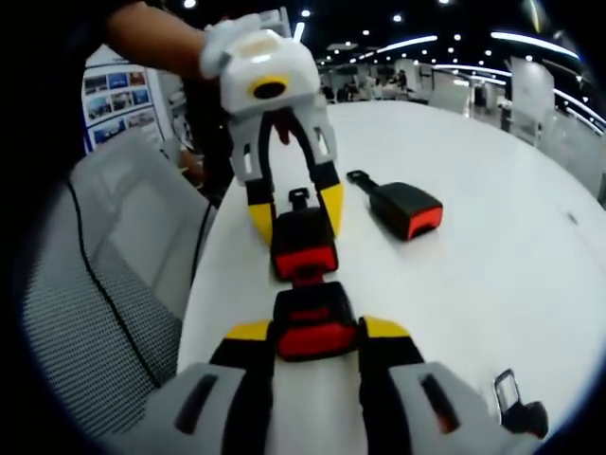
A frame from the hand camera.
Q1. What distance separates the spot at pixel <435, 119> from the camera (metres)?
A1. 0.611

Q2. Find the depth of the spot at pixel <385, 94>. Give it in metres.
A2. 3.939

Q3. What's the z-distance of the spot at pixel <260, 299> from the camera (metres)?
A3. 0.152

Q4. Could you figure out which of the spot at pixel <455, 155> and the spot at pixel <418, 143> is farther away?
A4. spot at pixel <418, 143>

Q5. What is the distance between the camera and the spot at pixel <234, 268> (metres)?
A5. 0.183

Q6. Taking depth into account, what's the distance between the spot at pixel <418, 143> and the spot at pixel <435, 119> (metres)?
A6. 0.439

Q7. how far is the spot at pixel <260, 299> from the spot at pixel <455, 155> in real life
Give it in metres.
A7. 0.438

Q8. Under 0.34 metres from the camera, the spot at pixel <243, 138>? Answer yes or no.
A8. yes

